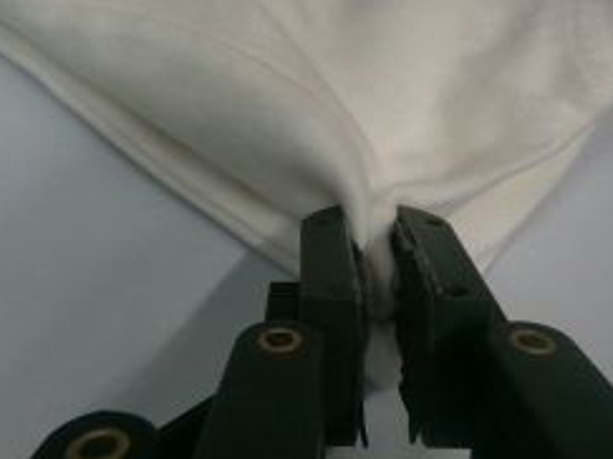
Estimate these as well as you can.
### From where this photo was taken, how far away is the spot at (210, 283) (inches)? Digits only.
4.3

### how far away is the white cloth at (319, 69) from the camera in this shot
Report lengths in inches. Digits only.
4.5

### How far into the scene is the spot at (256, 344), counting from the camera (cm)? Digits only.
6.8

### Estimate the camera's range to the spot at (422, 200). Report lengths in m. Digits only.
0.100

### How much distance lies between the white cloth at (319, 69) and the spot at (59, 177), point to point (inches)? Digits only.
2.3

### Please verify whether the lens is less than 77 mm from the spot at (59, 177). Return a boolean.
False

